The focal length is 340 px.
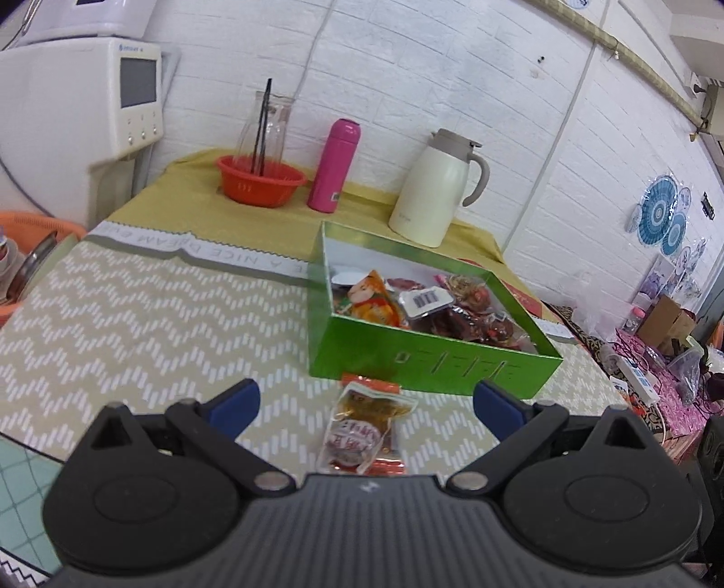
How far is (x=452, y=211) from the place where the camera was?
0.702 meters

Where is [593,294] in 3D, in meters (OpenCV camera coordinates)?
(0.739, -0.020, 0.960)

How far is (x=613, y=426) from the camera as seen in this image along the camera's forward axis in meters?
0.074

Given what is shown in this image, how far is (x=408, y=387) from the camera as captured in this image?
31.2 centimetres

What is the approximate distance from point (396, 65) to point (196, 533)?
78.8 centimetres

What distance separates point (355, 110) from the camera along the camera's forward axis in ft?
2.120

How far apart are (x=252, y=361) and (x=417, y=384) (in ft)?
0.502

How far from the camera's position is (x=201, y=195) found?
0.525 m

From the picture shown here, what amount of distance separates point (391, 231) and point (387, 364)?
1.573 ft

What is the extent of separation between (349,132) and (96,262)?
0.500m

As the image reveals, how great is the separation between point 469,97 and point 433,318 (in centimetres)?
59.7

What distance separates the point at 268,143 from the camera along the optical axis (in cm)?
54.5

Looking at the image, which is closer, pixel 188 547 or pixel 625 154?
pixel 188 547

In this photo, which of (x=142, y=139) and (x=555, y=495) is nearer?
(x=555, y=495)

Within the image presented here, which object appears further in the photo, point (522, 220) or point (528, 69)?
point (522, 220)

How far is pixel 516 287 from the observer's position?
0.731 metres

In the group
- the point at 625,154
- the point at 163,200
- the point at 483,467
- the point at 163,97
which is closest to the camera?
the point at 483,467

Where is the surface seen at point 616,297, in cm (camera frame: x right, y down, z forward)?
(102.0, -1.3, 114.8)

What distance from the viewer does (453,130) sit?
706 mm

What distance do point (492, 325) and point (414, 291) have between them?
0.099 meters

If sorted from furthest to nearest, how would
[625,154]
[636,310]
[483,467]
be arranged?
[636,310] > [625,154] > [483,467]

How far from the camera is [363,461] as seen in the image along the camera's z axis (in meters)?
0.198

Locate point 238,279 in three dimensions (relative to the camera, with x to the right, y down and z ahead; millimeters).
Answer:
(-153, -24, 362)
